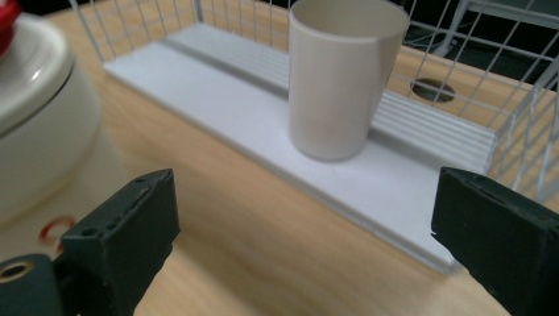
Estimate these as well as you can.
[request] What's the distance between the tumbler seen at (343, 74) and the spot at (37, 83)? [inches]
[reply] 5.5 inches.
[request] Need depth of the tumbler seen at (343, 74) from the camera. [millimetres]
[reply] 166 millimetres.
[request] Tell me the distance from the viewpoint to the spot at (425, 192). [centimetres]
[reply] 21.2 centimetres.
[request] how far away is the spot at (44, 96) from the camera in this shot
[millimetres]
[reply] 88 millimetres.
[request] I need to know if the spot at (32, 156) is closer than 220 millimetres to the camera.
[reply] Yes.
